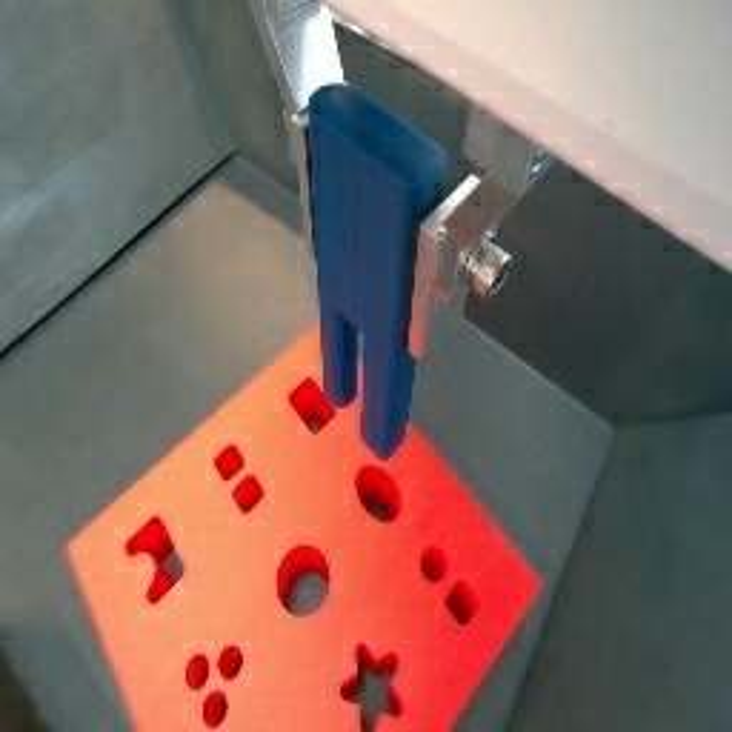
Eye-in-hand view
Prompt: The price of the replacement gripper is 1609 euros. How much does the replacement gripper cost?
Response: The replacement gripper costs 1609 euros.

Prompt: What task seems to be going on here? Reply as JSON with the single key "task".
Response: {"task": "inserting a blue two-pronged peg into a matching pair of holes in a red board"}

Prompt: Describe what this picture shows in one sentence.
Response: A metal gripper holds a blue two-pronged piece above a red-orange board with variously shaped holes, inside a grey container.

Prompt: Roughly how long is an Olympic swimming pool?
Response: 50 metres

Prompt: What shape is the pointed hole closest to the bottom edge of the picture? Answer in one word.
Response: Star

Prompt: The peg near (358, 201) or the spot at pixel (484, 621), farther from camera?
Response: the spot at pixel (484, 621)

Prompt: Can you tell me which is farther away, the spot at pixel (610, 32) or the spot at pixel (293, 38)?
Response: the spot at pixel (293, 38)

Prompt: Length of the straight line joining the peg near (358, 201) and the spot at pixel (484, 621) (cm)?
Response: approximately 24.2cm

